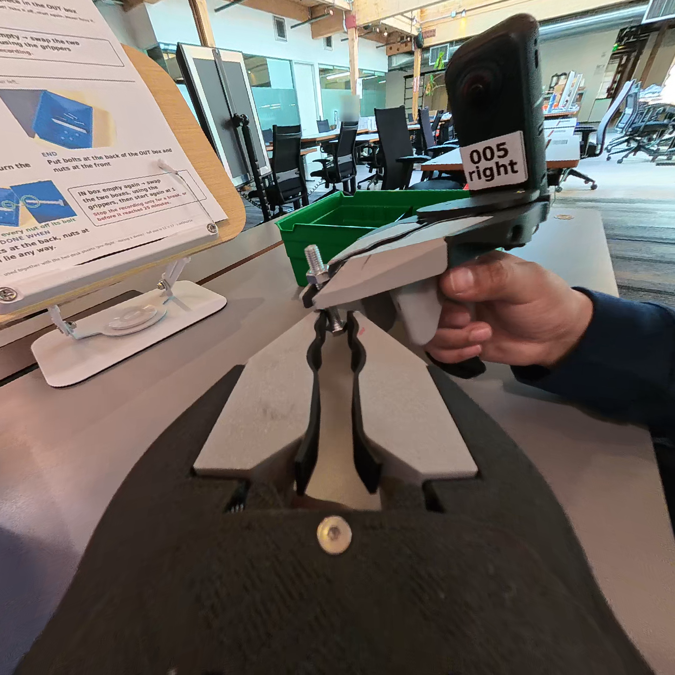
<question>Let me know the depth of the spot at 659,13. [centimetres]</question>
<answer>Somewhere near 472.6 centimetres.</answer>
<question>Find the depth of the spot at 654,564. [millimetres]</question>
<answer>153 millimetres, roughly.</answer>
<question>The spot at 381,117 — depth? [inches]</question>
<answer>80.5 inches from the camera.</answer>
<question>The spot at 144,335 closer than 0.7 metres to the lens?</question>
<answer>yes</answer>
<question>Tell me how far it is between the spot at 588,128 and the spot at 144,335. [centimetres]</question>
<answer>Best guess: 472.4 centimetres.</answer>
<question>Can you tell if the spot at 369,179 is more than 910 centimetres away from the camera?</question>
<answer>no</answer>
